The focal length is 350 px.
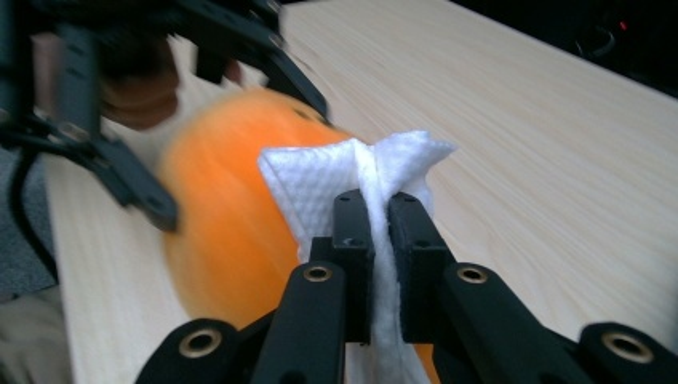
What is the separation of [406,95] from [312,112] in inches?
9.82

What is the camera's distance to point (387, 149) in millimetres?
119

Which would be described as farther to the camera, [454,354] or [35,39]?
[35,39]

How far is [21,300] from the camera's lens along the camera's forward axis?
315 millimetres

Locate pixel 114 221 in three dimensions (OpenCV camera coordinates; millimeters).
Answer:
(-155, 20, 239)

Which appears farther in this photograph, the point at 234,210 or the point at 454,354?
the point at 234,210

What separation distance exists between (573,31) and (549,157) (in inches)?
52.84

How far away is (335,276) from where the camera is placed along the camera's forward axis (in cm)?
6.8

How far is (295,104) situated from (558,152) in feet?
0.914

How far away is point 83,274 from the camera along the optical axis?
210 millimetres

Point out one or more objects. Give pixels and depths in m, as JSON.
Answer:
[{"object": "white wipe", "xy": [363, 184], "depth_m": 0.107}]

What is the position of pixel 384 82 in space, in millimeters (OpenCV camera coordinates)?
(52, -124, 388)

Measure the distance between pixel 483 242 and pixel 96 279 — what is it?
0.820ft

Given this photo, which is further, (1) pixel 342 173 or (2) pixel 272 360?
(1) pixel 342 173

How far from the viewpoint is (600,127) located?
0.349 meters

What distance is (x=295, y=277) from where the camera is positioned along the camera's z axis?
68 mm

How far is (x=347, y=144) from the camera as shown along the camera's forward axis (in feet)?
0.375

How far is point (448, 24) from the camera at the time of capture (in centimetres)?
52.0
